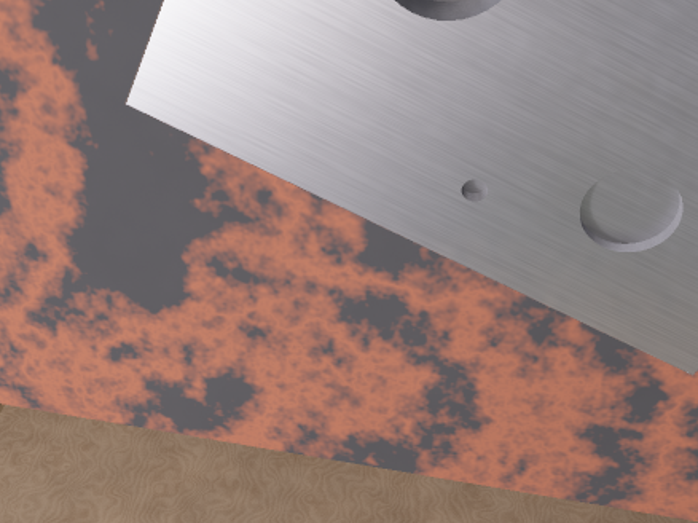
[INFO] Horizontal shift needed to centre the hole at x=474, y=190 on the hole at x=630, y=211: 3.9 centimeters
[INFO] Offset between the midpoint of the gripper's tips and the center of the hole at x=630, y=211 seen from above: 6.5 centimeters
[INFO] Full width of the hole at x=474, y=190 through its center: 0.7 centimeters
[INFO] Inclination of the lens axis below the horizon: 53 deg
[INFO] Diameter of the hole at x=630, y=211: 2.4 centimeters
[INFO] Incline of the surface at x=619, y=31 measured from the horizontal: 0 deg
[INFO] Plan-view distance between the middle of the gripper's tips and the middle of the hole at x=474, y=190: 4.2 centimeters
